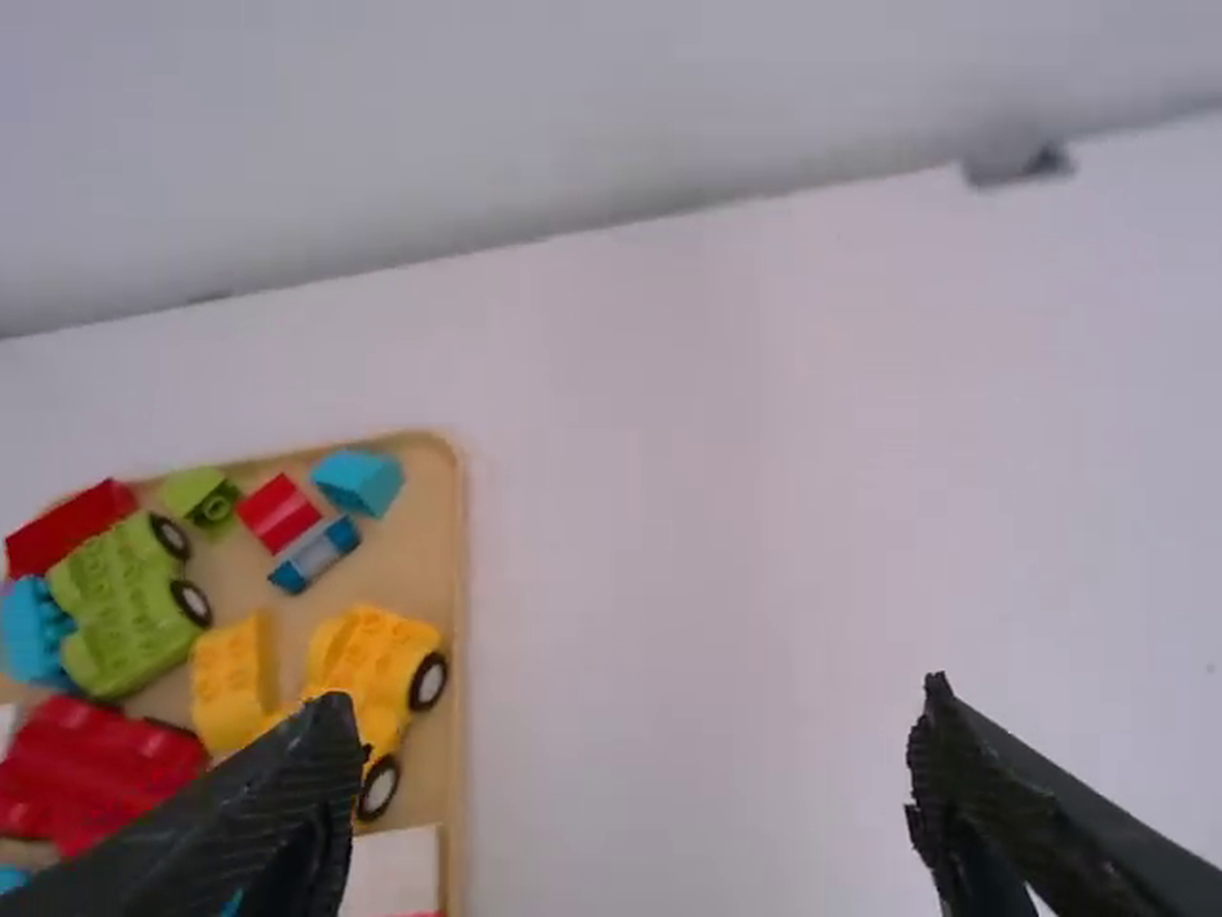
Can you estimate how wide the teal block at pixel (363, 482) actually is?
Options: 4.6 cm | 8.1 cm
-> 4.6 cm
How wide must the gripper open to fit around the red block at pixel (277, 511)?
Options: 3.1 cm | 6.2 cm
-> 3.1 cm
